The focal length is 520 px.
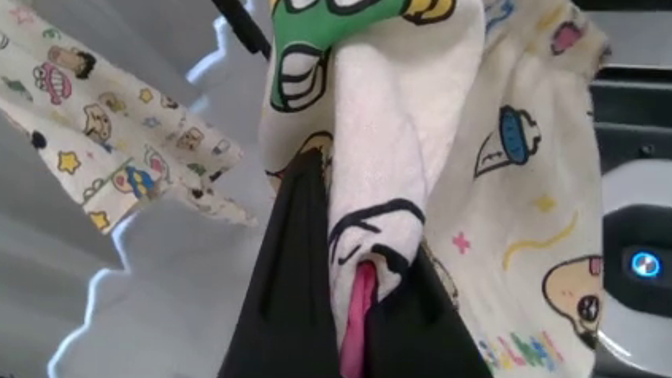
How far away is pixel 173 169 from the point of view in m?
0.721

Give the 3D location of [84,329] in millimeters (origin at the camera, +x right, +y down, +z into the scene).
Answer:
(-707, 398, 1388)

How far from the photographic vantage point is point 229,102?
1619 mm

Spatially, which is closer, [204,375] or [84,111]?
[84,111]

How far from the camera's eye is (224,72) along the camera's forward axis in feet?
5.544

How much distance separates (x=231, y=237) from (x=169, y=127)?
602 millimetres

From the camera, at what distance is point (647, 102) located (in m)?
0.378

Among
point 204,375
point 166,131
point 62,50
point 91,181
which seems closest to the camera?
point 91,181

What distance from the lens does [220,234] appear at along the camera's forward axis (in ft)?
4.542

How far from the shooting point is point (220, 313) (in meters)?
1.274

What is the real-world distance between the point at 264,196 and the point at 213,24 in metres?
0.701

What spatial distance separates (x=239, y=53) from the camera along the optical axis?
171.9cm

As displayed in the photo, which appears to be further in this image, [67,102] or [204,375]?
[204,375]

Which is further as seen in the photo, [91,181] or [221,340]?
[221,340]

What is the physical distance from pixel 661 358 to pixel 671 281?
0.154ft

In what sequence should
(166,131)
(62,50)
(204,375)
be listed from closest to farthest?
(62,50)
(166,131)
(204,375)

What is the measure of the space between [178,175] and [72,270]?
0.847 metres

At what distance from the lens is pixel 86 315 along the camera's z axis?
1408 mm

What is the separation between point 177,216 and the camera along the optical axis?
1.460 metres

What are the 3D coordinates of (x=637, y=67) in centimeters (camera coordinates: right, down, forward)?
(20.8, -8.5, 37.3)

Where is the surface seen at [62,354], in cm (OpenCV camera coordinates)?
(-76.2, 46.5, 136.7)

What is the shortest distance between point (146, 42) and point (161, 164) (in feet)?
3.025

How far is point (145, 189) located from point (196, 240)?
34.72 inches
